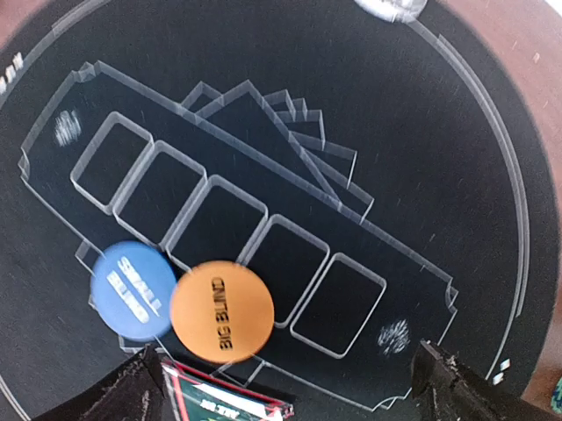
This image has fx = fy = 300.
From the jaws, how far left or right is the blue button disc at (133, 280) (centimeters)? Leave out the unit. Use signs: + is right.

-8

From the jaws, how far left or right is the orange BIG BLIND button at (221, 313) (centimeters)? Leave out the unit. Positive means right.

-3

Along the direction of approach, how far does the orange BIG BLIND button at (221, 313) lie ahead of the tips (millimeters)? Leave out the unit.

37

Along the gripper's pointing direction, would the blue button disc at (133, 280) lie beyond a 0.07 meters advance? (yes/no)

no

